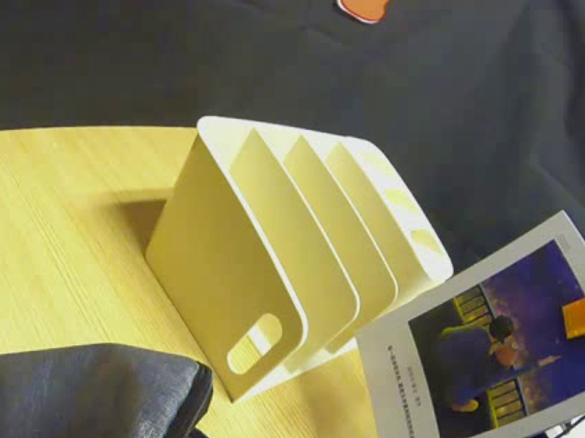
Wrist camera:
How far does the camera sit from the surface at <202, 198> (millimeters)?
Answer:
411 millimeters, roughly.
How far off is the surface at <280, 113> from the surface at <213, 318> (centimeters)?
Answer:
It's about 66.0 centimeters.
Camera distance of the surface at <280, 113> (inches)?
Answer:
Roughly 37.4 inches.
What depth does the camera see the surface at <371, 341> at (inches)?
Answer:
It's roughly 16.1 inches from the lens.
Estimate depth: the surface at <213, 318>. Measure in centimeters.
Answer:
I'd estimate 40.5 centimeters.
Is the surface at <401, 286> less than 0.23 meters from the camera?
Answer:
No.
